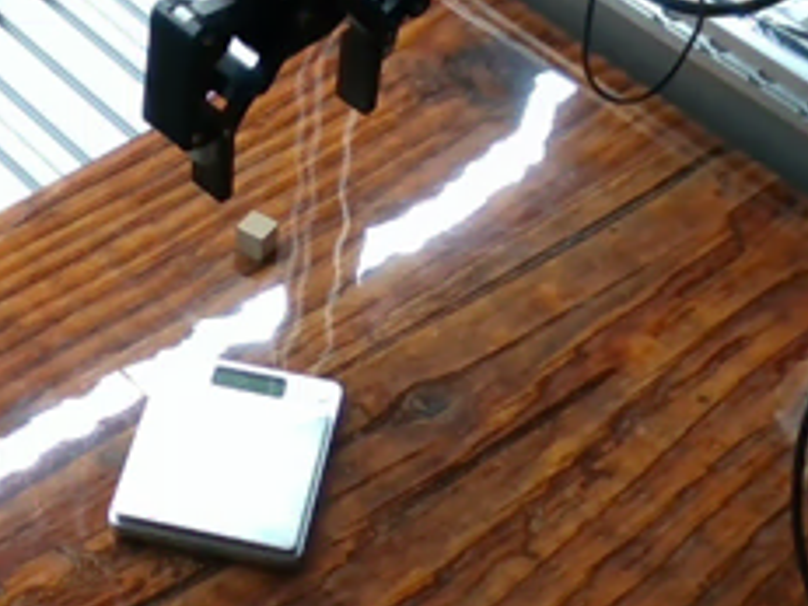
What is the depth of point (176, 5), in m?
0.637
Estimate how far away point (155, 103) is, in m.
0.674
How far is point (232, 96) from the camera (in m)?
0.674
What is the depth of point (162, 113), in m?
0.673
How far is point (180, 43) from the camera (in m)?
0.640
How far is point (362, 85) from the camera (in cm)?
74.9
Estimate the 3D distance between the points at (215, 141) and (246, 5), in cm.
6.7
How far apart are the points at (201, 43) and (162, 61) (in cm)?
2.3
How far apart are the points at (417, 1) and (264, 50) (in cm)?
9.8
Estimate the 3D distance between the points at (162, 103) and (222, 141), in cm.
3.4
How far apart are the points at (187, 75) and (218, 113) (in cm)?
3.5
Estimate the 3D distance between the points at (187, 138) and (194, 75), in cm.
3.1
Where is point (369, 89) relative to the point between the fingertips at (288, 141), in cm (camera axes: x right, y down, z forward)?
3.7, -2.5, 0.4
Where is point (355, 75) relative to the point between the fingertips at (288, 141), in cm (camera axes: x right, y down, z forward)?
3.1, -3.2, 0.6
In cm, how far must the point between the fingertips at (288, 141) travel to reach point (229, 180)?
4.7
